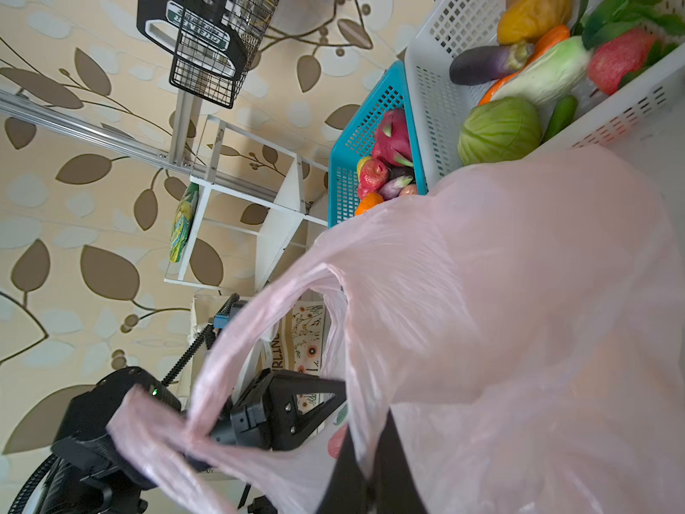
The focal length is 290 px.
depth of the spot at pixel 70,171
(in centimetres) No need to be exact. 78 centimetres
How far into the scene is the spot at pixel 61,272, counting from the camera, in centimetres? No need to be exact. 73 centimetres
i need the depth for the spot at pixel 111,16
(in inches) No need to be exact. 22 inches
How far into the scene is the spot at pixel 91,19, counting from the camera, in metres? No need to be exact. 0.57 metres
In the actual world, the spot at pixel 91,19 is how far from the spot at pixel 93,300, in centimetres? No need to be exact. 54 centimetres
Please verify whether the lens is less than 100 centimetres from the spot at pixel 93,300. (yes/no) yes
